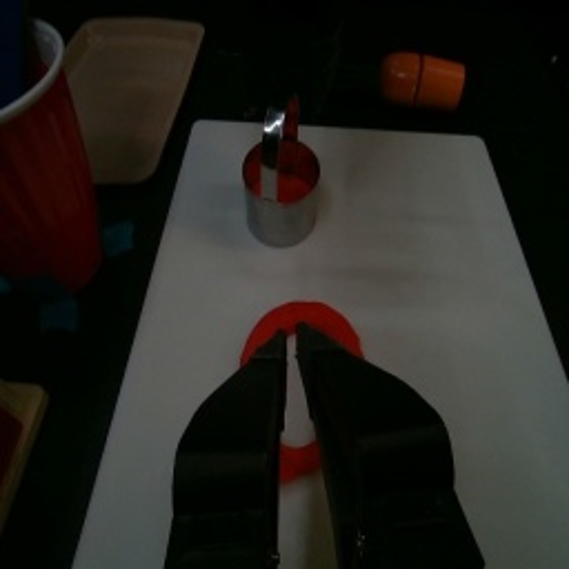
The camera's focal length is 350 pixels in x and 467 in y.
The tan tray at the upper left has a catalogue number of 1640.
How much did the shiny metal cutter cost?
Can't tell from the photo.

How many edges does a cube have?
A cube has 12 edges.

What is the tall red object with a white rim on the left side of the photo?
A plastic cup

I need to know: is the spot at pixel <423, 78> over 25 centimetres from the camera? Answer yes or no.
yes

For my depth test, please say which of the spot at pixel <567, 387> and the spot at pixel <205, 463> is the farther object.
the spot at pixel <567, 387>

Let me know the depth of the spot at pixel <512, 427>. (in centimetres)
19.8 centimetres

Give the 3D distance separating the spot at pixel <512, 427> and the spot at pixel <423, 78>. (in centimetres)
23.4 centimetres

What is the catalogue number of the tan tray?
The tan tray's catalogue number is 1640.

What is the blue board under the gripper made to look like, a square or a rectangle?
The board is white, not blue; it's a rectangle.

